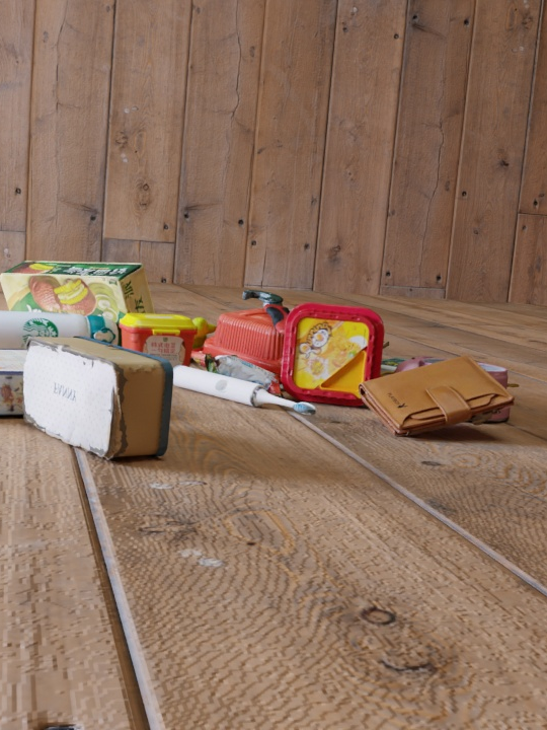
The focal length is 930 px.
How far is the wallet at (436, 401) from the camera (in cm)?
97.7
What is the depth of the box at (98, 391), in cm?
81.4
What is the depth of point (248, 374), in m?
1.087
